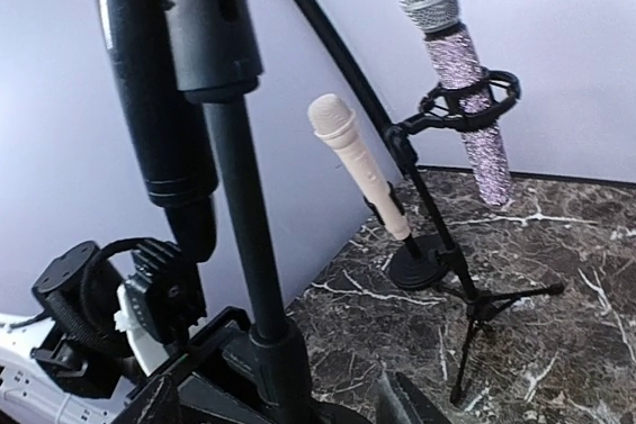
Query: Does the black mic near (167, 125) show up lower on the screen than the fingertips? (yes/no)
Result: No.
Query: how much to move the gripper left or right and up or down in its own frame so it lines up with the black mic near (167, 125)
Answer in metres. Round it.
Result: Move 0.04 m left and 0.05 m up.
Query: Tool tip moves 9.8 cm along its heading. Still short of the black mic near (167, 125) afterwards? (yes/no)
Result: no
